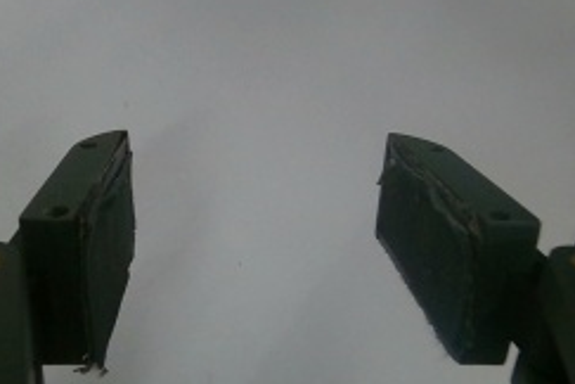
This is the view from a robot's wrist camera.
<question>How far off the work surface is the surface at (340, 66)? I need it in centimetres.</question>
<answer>0.0</answer>
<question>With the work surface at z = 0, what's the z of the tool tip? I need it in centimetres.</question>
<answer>6.4</answer>
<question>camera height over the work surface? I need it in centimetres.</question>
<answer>15.4</answer>
